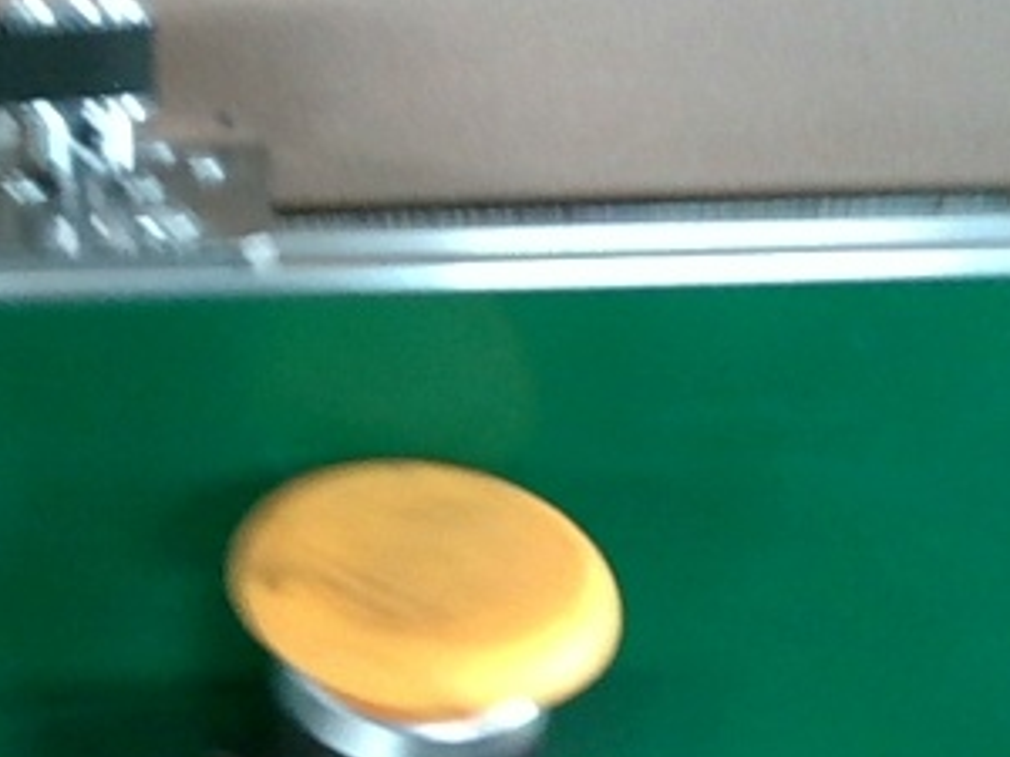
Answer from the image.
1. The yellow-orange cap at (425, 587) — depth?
13.8 cm
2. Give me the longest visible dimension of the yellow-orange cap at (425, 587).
4.2 cm
